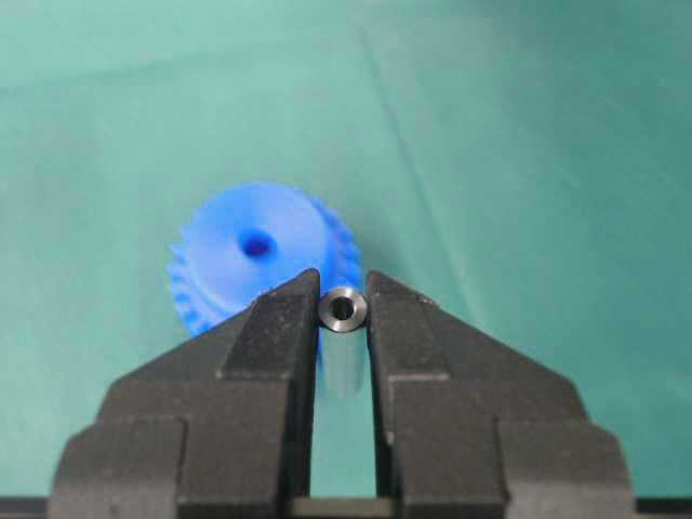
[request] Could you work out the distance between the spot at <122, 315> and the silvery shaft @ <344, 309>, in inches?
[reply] roughly 7.6 inches
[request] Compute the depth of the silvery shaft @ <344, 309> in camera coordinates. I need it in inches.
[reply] roughly 6.0 inches
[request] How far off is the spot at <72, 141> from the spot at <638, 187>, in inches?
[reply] roughly 11.4 inches
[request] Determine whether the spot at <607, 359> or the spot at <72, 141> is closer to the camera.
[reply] the spot at <607, 359>
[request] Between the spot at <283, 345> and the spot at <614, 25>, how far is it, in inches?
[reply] roughly 14.4 inches
